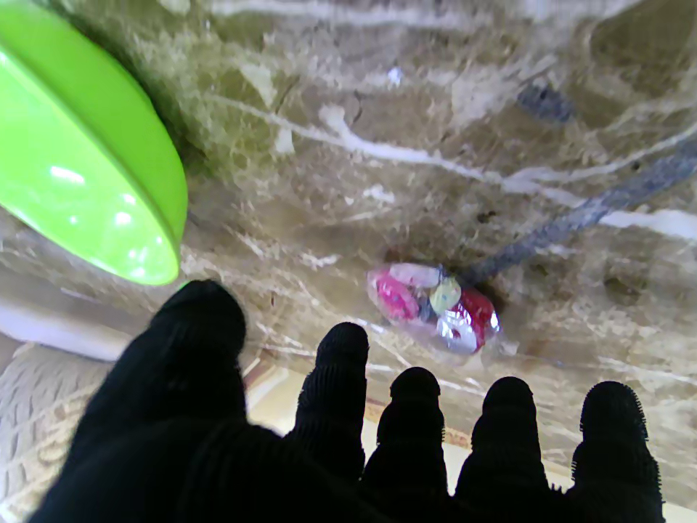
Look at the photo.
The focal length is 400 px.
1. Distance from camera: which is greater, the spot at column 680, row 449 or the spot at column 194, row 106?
the spot at column 680, row 449
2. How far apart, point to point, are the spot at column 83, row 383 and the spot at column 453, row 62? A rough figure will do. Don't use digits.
fifty centimetres
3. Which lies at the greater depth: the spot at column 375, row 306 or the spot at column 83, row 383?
the spot at column 83, row 383
